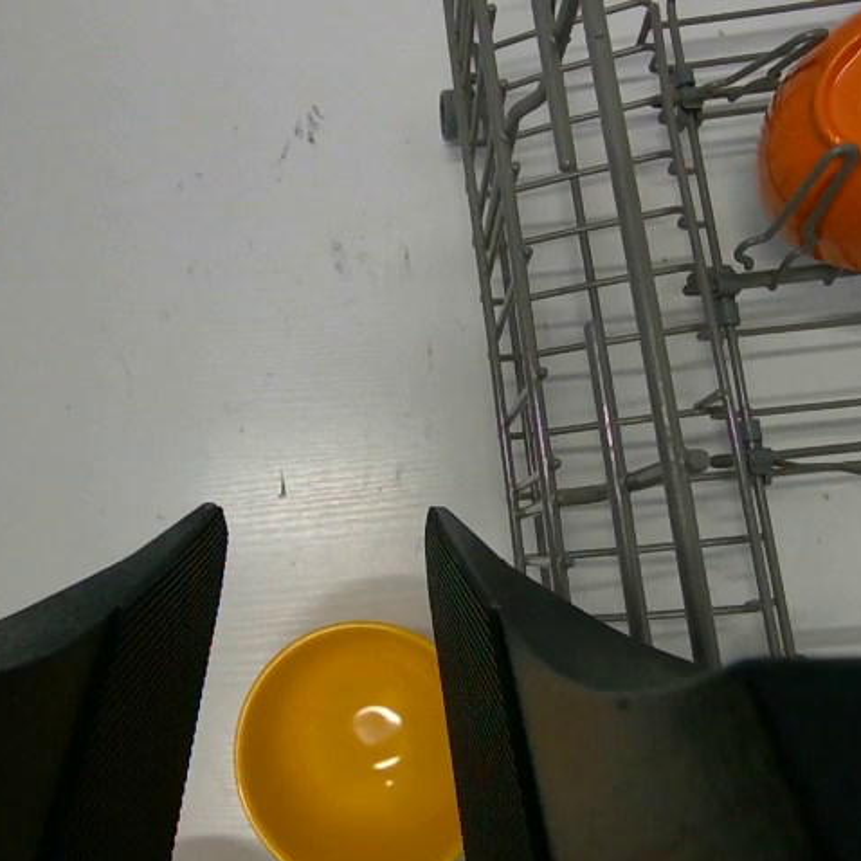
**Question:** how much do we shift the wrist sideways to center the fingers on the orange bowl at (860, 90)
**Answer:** 0.200 m to the right

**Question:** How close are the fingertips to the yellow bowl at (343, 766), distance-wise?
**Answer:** ~0.230 m

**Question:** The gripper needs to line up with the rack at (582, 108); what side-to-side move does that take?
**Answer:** 0.131 m to the right

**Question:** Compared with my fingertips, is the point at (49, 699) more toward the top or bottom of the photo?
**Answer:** bottom

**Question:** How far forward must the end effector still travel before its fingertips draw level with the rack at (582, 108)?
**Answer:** ~0.308 m

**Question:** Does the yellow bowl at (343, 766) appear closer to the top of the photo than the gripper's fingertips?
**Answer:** no

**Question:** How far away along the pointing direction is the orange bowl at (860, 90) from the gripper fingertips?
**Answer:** ~0.195 m

